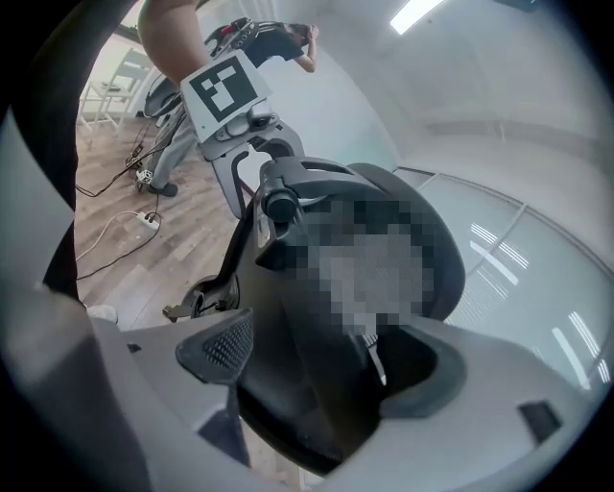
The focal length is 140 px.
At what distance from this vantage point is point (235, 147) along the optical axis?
148mm

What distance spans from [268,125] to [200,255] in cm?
119.0

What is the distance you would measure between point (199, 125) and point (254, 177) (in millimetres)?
2344

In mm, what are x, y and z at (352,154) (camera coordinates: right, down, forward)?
(647, -1365, 1983)

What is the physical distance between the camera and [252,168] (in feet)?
6.684

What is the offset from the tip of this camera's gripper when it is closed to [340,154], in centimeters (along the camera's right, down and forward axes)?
(45.7, -140.2, 187.5)

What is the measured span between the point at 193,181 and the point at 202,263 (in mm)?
1025

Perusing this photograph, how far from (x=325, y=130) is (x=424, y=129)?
177.7 cm

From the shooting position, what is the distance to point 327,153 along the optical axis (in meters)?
1.971

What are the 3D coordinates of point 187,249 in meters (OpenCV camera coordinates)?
(-0.931, 0.049, 0.904)

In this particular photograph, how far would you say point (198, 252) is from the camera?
0.978m

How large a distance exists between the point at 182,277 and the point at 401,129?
3263 millimetres

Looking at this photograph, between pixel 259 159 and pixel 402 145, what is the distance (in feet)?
7.636

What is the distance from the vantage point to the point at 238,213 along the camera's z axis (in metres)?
0.170

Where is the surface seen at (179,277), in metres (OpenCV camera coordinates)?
(-0.858, 0.225, 0.748)

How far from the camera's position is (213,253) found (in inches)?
43.74

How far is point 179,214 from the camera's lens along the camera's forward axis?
0.967 metres

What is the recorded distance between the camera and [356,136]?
1.845 meters

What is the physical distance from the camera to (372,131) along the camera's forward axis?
5.894 feet
